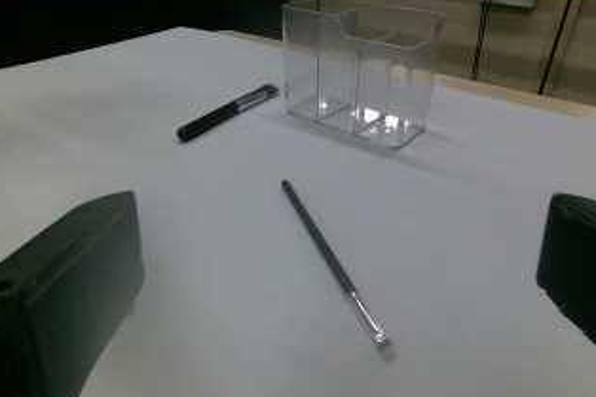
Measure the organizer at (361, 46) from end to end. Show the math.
Real span ≈ 13.0 cm
Edge pixels: (285, 60), (431, 82)
Apparent span = sqrt((431 - 285)^2 + (82 - 60)^2) = 148 px
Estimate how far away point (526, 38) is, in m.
1.34
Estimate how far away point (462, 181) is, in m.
0.30
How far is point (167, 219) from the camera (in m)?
0.27
